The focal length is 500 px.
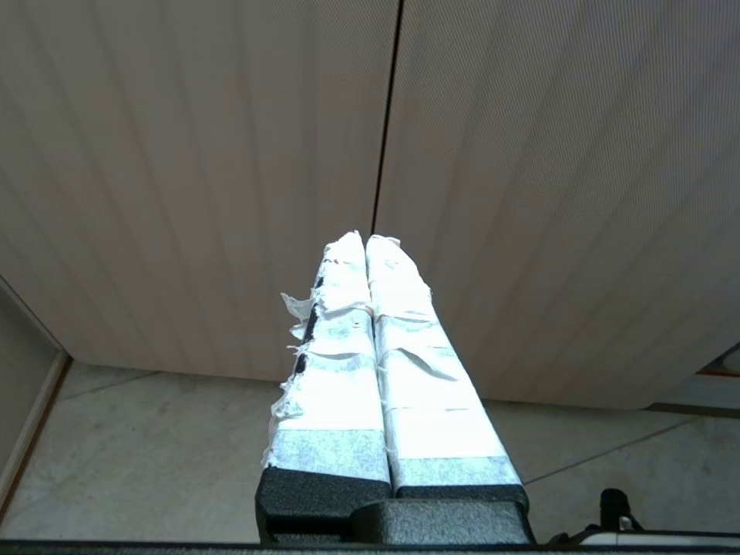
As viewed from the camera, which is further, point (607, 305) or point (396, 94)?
point (607, 305)

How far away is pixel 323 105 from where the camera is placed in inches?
14.06

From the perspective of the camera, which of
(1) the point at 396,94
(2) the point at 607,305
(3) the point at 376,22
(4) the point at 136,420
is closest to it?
(3) the point at 376,22

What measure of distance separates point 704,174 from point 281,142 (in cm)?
31.9

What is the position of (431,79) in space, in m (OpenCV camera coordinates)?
(0.039, -0.131, 0.339)

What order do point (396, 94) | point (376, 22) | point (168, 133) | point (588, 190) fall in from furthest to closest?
1. point (588, 190)
2. point (168, 133)
3. point (396, 94)
4. point (376, 22)

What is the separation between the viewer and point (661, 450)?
791 millimetres

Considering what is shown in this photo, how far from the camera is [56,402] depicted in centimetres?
74.4

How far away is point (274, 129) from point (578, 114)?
0.214m

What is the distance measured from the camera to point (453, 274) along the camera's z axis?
51.3cm

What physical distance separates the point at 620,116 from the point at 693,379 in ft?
1.759

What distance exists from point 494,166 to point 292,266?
221 mm

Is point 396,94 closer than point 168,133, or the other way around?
point 396,94

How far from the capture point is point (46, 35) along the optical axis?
318mm

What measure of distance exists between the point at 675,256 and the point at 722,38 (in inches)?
8.44

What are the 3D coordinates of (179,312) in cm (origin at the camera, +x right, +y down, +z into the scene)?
(-23.2, 4.3, 59.5)

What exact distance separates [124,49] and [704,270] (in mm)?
524

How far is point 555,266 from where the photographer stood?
0.499 m

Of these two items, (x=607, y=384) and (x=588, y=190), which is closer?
(x=588, y=190)

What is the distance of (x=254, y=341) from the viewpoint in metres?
0.650

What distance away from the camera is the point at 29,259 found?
52.2 centimetres

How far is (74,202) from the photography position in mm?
445

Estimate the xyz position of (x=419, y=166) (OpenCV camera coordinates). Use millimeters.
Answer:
(38, -87, 401)
